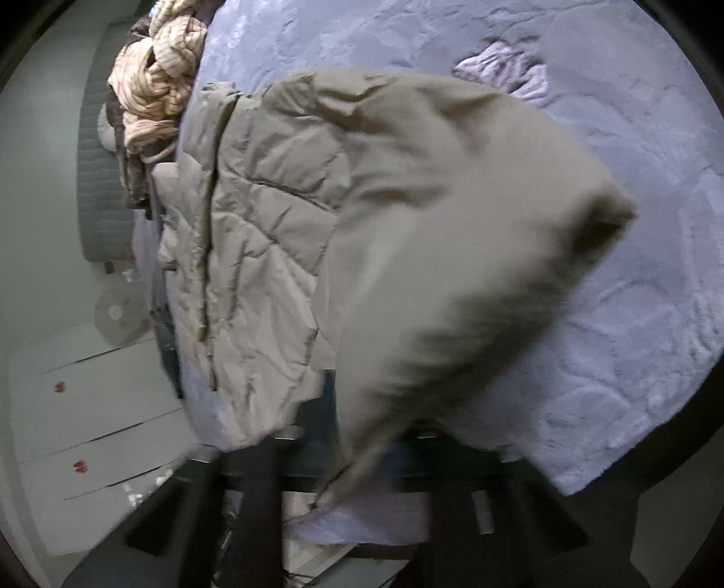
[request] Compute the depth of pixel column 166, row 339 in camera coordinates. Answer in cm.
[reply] 80.8
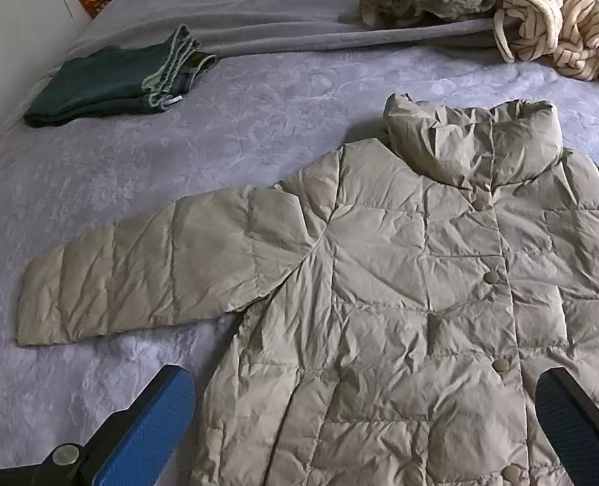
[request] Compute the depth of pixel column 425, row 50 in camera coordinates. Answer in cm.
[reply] 64.7
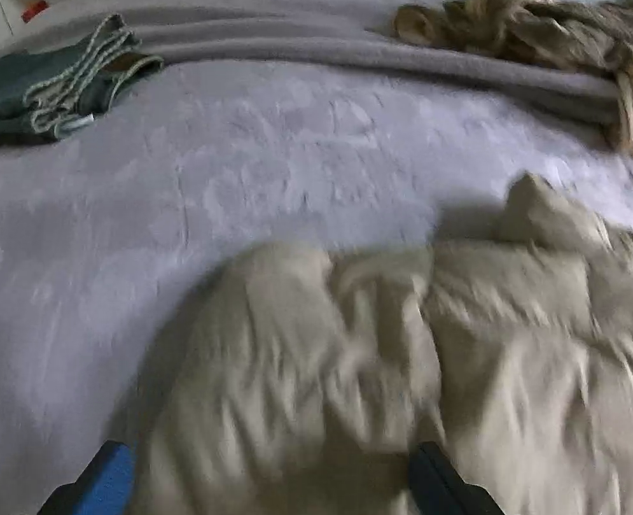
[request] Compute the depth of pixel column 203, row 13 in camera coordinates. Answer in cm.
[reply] 44.0
